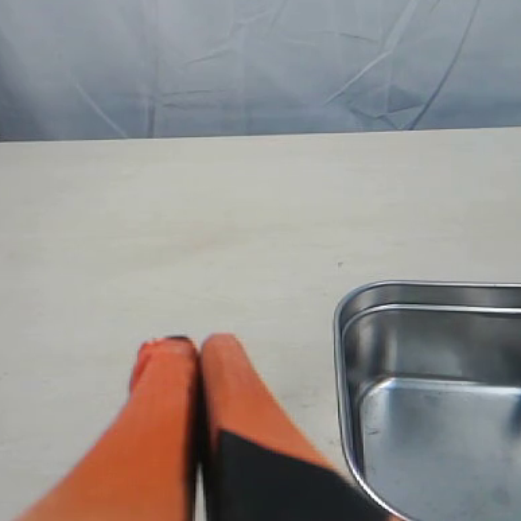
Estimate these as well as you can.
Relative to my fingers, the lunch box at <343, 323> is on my right.
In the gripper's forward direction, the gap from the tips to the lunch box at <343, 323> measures 201 millimeters.
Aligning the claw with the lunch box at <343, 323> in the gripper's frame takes 78 millimeters right and 104 millimeters down.
